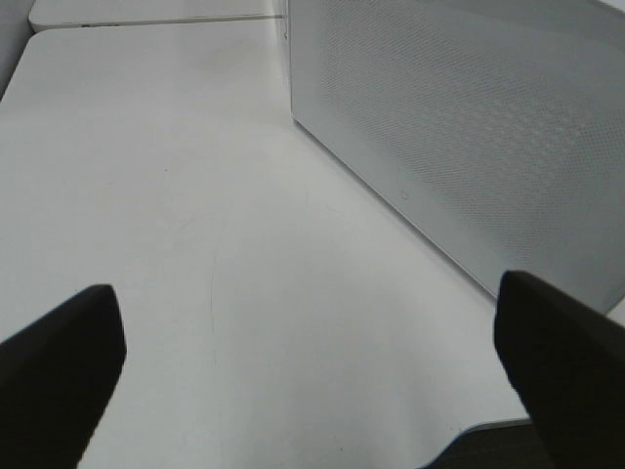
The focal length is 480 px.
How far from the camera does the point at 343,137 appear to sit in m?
0.470

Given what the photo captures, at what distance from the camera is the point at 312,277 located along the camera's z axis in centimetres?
40.5

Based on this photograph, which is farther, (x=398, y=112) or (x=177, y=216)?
(x=177, y=216)

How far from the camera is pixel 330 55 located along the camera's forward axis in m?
0.428

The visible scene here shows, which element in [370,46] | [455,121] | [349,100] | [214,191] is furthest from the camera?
[214,191]

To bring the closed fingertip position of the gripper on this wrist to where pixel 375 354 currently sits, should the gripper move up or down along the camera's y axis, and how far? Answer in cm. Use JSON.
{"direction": "down", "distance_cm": 7.3}

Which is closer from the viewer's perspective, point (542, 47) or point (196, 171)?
point (542, 47)

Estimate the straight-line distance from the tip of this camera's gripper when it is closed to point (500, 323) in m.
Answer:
0.048

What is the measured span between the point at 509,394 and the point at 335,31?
31.0 centimetres

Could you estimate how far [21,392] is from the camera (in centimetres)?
8.1

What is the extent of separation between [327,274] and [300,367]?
0.085 metres

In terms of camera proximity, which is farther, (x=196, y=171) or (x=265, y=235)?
(x=196, y=171)

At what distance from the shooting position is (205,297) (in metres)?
0.393

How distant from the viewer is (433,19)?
0.315 meters

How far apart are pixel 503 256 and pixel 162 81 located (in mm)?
448

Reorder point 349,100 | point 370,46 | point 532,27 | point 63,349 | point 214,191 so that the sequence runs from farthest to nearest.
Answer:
1. point 214,191
2. point 349,100
3. point 370,46
4. point 532,27
5. point 63,349

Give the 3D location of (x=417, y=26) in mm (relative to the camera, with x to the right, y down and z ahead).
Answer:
(72, -126, 329)

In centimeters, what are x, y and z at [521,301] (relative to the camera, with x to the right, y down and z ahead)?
(4.8, 2.0, 10.9)

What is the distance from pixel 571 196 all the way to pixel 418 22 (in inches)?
5.87

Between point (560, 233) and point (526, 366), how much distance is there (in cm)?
22.5

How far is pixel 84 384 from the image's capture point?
10.2cm

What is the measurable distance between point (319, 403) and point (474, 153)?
0.204 meters

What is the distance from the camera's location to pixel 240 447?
1.041ft

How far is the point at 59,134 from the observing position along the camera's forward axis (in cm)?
53.3

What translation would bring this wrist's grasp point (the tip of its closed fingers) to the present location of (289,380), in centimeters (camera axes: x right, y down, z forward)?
(-1.5, 8.8, 22.6)

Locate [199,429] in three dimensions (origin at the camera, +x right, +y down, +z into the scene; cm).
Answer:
(-7.4, 14.5, 32.5)

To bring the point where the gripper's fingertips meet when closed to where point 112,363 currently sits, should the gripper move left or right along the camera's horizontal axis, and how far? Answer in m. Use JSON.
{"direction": "left", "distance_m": 0.047}
